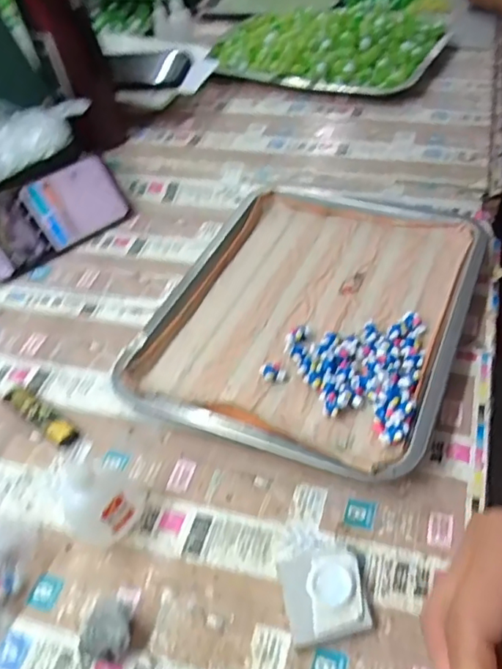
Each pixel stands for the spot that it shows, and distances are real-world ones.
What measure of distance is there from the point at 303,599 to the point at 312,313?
0.830 ft

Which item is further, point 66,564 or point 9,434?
point 9,434

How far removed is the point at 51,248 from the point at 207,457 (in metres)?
0.314

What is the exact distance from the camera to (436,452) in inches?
15.72

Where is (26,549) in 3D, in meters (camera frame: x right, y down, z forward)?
(-0.146, 0.142, 0.387)

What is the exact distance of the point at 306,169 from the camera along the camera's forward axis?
2.046 ft

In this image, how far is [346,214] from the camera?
58.7 cm

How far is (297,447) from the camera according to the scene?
1.301 ft

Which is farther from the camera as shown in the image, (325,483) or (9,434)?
(9,434)

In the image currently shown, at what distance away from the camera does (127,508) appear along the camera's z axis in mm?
389

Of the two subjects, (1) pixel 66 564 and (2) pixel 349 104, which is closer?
(1) pixel 66 564

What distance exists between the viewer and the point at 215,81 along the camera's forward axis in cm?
77.3

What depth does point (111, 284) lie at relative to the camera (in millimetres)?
574

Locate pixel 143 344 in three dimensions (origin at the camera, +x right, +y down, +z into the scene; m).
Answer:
(-0.091, 0.009, 0.494)

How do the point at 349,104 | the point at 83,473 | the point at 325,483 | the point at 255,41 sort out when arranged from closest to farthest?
the point at 83,473, the point at 325,483, the point at 349,104, the point at 255,41

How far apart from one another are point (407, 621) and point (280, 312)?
0.924ft

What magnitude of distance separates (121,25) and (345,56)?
17.27 inches

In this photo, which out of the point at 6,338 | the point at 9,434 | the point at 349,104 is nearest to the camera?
the point at 9,434

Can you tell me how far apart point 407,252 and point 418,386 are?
0.175 metres

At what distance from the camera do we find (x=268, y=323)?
51.1 cm

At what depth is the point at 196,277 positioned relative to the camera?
0.553 m

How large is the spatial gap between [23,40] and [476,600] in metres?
0.718

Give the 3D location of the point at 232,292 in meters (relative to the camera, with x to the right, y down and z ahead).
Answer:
(-0.016, -0.041, 0.541)
